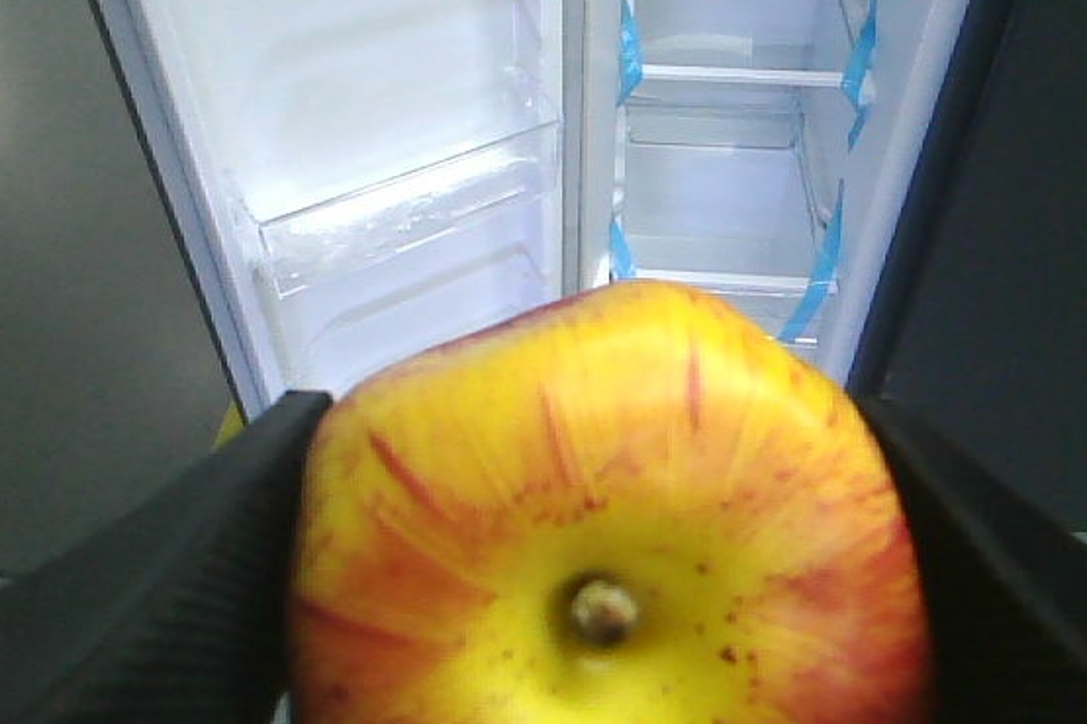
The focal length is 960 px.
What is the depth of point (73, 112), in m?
1.745
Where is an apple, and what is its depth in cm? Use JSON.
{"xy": [602, 509], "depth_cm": 9.0}
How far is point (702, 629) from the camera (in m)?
0.090
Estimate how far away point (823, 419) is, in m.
0.096
